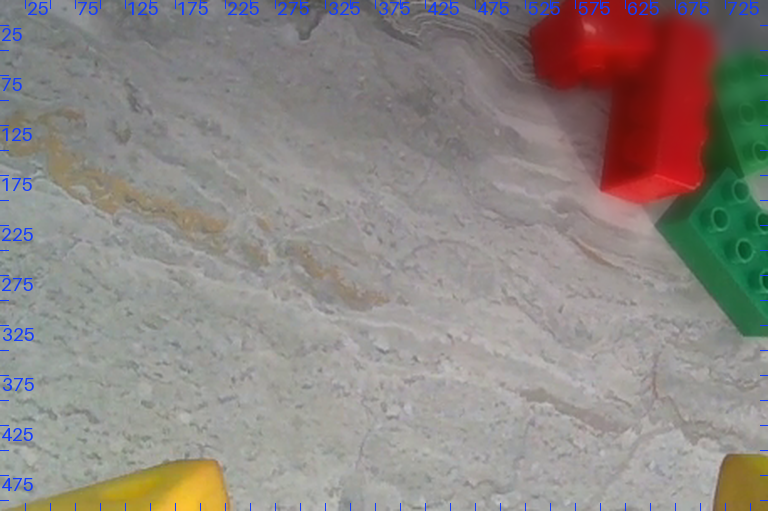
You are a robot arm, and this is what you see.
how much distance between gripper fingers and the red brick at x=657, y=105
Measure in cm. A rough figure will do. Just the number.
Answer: 18
